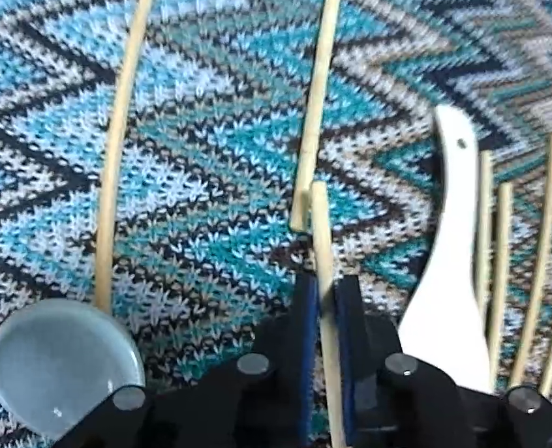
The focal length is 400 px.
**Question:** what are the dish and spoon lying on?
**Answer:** A zigzag-patterned knit cloth

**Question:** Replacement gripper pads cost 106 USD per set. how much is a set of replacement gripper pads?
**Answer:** A set of replacement gripper pads costs 106 USD.

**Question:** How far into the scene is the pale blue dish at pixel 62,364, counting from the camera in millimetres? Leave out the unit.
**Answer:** 102

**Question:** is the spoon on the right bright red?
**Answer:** No, it's white

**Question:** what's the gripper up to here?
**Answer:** Picking up or placing a wooden stick

